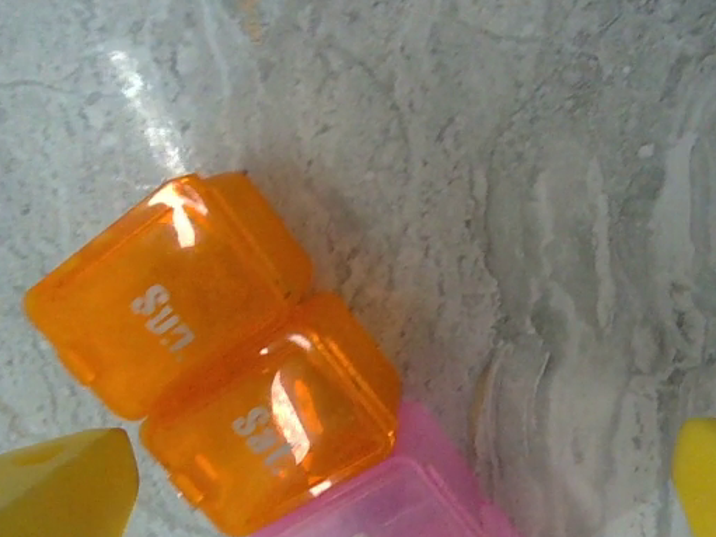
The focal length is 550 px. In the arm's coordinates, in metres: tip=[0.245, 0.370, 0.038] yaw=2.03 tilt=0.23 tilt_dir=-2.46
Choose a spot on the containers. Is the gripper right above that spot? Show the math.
Containers: at (257, 382)
Spot straight below the gripper: (404, 446)
Gap right in the picture ≈ -0.024 m
Gap up in the picture ≈ 0.013 m
Picture right, in the arm's axes = (cos(yaw), sin(yaw)) = (cos(2.03), sin(2.03)) = (-0.443, 0.896)
Picture up, in the arm's axes = (-sin(yaw), cos(yaw)) = (-0.896, -0.443)
Move = gap right × picture right + gap up × picture up = -0.024 × (-0.443, 0.896) + 0.013 × (-0.896, -0.443) = (-0.001, -0.027) m
Target = tip + move = (0.245, 0.370) + (-0.001, -0.027) = (0.244, 0.343) m
Length of the move = √((-0.001)² + (-0.027)²) = 0.027 m
Lined up (within 0.02 m)? 0.027 ≥ 0.02, so no
